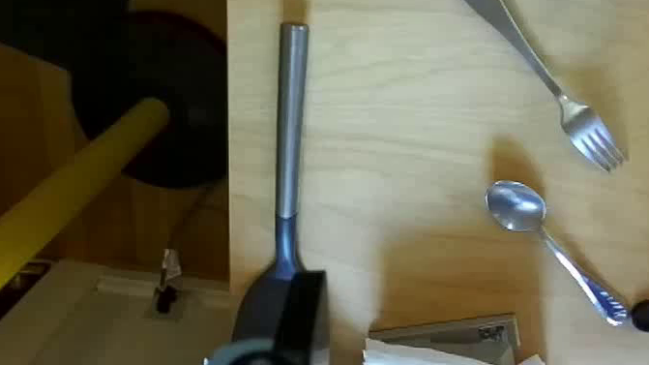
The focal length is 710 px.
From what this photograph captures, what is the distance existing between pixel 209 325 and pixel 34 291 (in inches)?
14.76

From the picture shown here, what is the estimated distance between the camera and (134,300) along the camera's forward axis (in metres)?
1.54

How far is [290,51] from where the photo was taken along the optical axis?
549mm

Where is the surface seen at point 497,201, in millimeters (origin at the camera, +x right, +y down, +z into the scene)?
(143, 16, 576)

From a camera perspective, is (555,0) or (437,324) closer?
(555,0)

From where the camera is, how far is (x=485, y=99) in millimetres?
562

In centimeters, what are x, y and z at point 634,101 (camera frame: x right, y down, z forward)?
(24.5, -6.5, 54.4)

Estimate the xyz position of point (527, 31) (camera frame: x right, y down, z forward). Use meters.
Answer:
(0.156, -0.116, 0.536)

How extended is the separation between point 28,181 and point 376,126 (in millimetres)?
1214

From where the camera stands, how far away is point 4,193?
1.62m

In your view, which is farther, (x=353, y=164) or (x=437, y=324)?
(x=437, y=324)

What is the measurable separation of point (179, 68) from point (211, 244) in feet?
1.33

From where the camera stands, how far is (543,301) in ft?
2.08

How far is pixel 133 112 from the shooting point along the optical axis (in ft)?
4.34

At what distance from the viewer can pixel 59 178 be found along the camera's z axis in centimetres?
107.8

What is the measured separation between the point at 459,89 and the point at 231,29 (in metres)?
0.19

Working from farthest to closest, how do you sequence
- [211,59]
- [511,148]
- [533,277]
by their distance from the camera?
[211,59] → [533,277] → [511,148]

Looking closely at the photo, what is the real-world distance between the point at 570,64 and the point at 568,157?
7.9cm

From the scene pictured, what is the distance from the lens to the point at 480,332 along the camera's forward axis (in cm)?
64.2

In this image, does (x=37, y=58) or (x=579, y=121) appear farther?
(x=37, y=58)

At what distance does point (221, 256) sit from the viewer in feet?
5.18

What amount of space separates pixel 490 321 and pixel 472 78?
0.23 meters

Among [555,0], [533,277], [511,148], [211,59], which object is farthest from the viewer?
[211,59]
